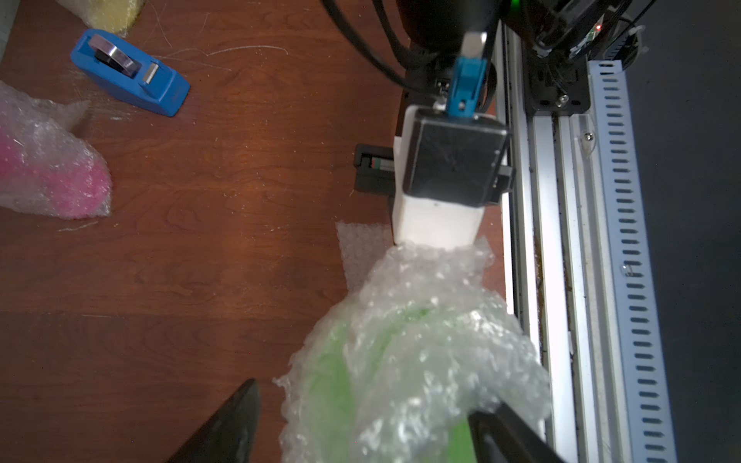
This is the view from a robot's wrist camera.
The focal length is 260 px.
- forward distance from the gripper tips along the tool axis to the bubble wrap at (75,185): 23.5 centimeters.
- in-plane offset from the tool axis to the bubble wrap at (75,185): Left by 33.9 centimeters; up by 0.2 centimeters.
